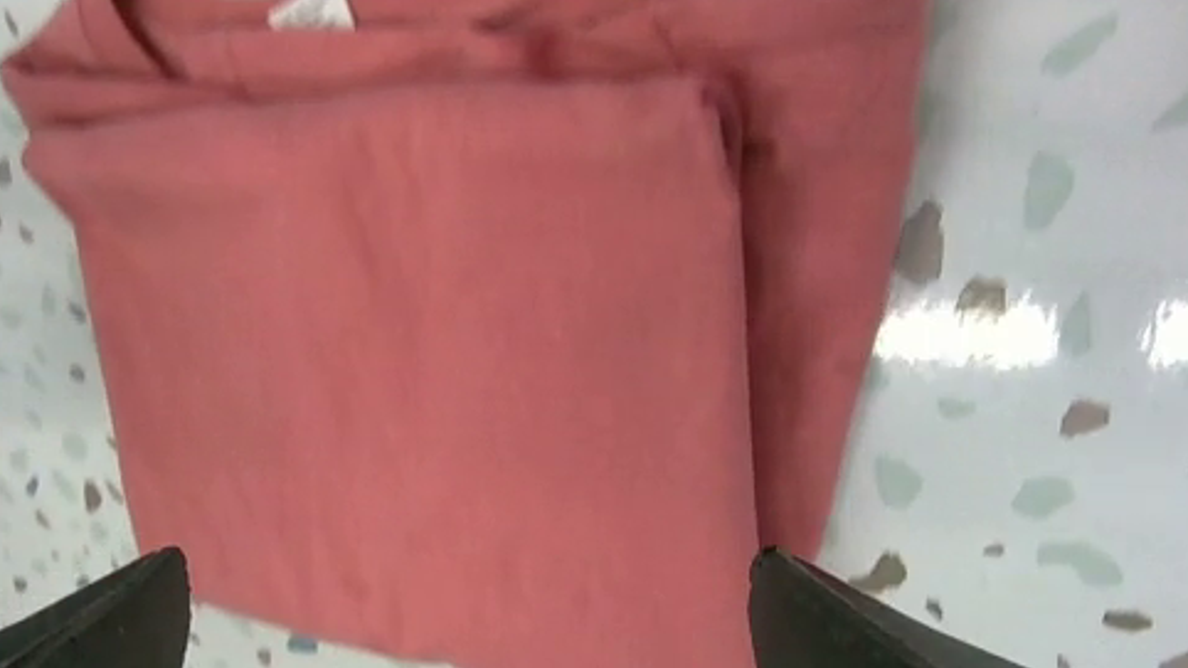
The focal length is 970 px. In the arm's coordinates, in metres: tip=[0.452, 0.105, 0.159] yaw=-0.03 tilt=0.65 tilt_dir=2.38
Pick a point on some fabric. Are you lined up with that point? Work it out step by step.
Fabric: at (486, 287)
Spot straight below the gripper: (697, 345)
Error right in the image ≈ -0.060 m
Error up in the image ≈ 0.005 m
Image right, in the arm's axes = (cos(yaw), sin(yaw)) = (cos(-0.03), sin(-0.03)) = (1.000, -0.030)
Image up, in the arm's axes = (-sin(yaw), cos(yaw)) = (0.030, 1.000)
Move = error right * image right + error up * image up = -0.060 * (1.000, -0.030) + 0.005 * (0.030, 1.000) = (-0.060, 0.007) m
New position = tip + move = (0.452, 0.105) + (-0.060, 0.007) = (0.392, 0.112) m
Length of the move = sqrt((-0.060)^2 + 0.007^2) = 0.060 m
Lined up (within 0.02 m)? 0.060 >= 0.02, so no
